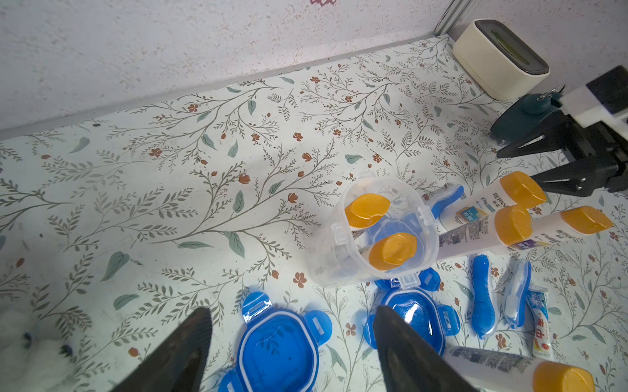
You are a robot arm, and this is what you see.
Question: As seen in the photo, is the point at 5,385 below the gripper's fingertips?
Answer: yes

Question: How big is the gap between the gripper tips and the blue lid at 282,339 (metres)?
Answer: 0.175 m

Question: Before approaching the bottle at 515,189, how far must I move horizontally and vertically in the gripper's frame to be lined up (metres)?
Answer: 0.256 m right / 0.025 m down

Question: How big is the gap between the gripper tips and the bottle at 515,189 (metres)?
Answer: 0.308 m

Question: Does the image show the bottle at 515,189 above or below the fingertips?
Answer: above

